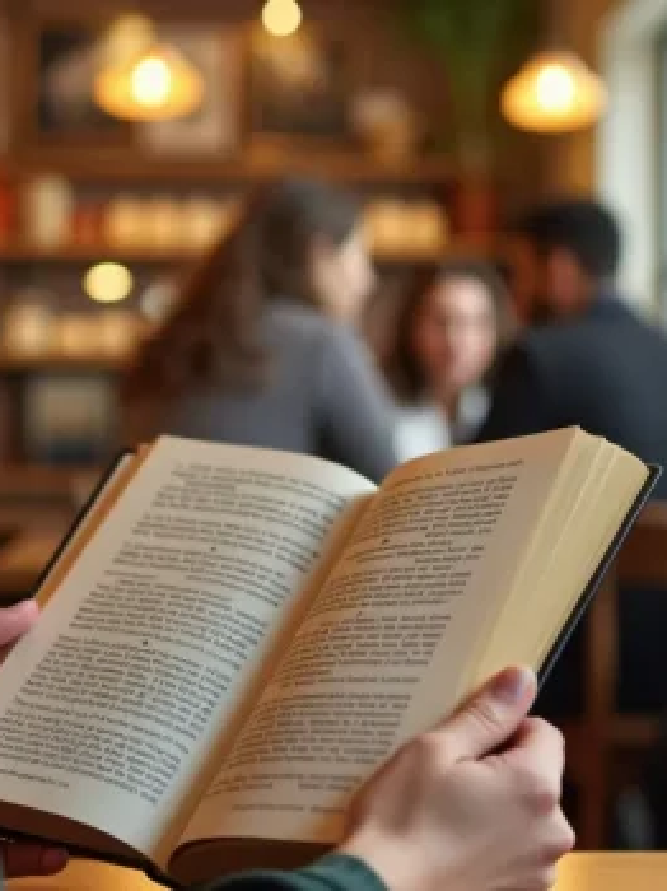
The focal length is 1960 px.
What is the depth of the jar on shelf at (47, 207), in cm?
791.0
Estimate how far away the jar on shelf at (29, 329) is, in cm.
804.7
